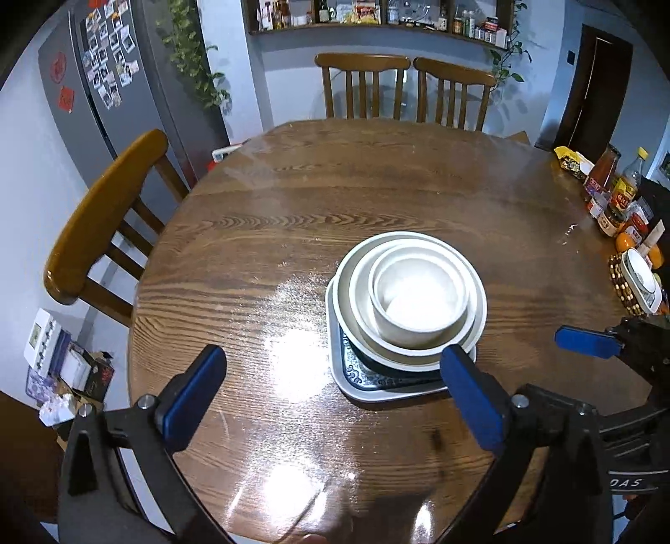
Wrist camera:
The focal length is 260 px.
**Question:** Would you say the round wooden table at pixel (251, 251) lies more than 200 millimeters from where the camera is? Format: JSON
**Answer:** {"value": true}

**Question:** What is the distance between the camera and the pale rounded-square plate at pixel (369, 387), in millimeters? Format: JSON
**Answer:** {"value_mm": 227}

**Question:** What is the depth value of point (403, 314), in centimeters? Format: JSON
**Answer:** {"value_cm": 20.6}

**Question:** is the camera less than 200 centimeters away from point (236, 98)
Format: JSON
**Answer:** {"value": true}

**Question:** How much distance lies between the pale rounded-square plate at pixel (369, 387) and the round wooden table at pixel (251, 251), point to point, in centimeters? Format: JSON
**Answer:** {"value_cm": 23.4}

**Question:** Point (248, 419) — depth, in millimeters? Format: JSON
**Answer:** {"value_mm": 217}

